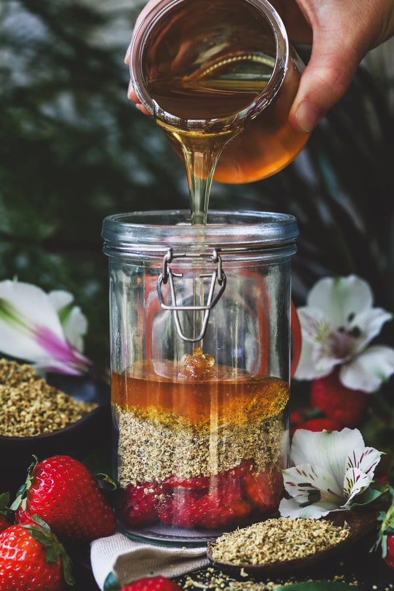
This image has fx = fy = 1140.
Q1. Where along the depth axis is the glass storage jar at (199, 369), counting from the camera?
A1. 57.8 cm

Q2. What's the camera depth reading for the spot at (50, 419)?
A2. 63.5 cm

Q3. I'd like the distance from the camera to the metal wire clamp.
A3. 55.2 cm

